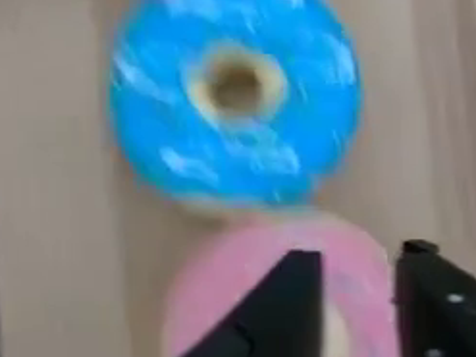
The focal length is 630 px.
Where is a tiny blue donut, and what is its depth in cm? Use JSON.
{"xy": [232, 66], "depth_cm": 20.4}
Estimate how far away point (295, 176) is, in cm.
20.0
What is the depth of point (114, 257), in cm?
22.2
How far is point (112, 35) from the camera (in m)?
0.23
